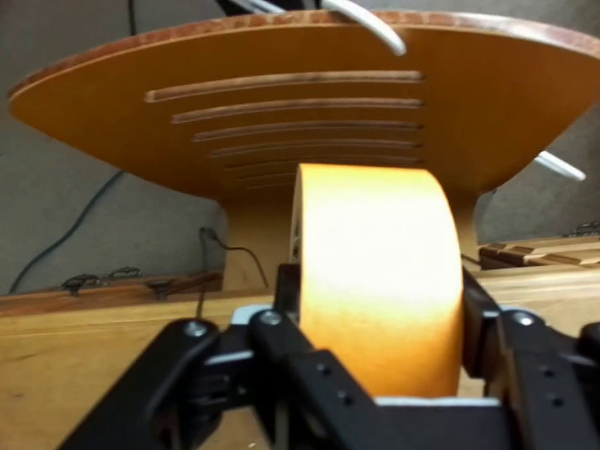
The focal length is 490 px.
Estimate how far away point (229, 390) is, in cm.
11.7
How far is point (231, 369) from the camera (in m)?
0.116
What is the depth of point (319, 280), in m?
0.143
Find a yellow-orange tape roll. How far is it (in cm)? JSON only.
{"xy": [380, 278], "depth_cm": 14.4}
